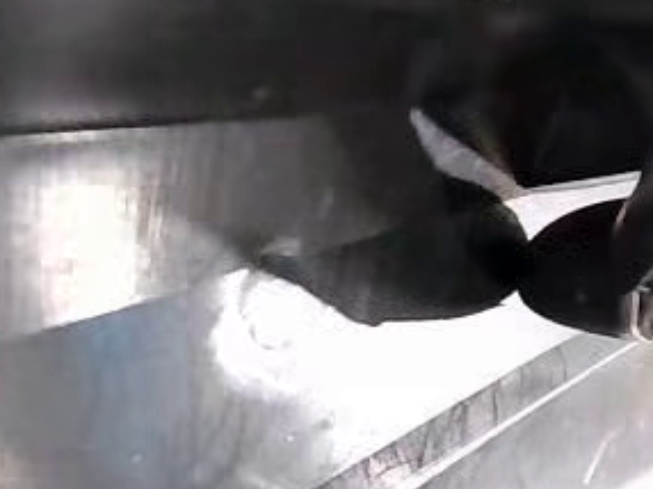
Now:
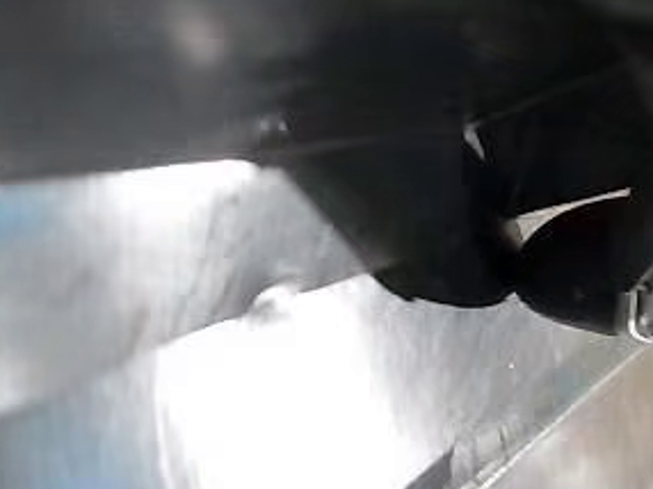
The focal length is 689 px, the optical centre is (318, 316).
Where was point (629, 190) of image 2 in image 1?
on the gripper
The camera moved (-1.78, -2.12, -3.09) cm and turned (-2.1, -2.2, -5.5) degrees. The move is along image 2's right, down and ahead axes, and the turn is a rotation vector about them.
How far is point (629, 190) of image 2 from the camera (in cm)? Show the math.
Match in image 1: it moves with the camera, so can't triangulate
Depth ≈ 9.8 cm
